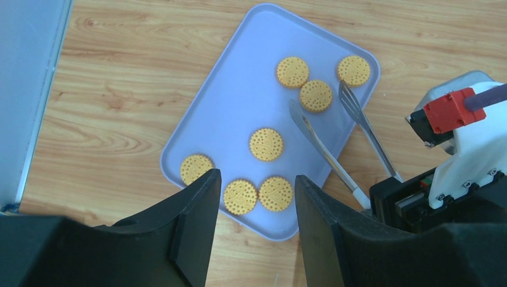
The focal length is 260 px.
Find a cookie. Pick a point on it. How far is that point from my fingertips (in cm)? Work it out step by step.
Where the fingertips would meet: at (256, 178), depth: about 14.9 cm
Cookie: at (293, 72), depth: about 38.4 cm
Forward = object depth - fingertip depth = 38.4 - 14.9 = 23.5 cm
Right of the fingertips: about 5.3 cm
Down from the fingertips: about -12.9 cm
Total distance = sqrt(forward^2 + right^2 + down^2) = sqrt(23.5^2 + 5.3^2 + (-12.9)^2) = 27.3 cm
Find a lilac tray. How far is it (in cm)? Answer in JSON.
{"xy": [240, 104], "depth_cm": 38.4}
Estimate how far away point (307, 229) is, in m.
0.11
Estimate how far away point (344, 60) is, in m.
0.38
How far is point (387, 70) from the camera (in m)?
0.39
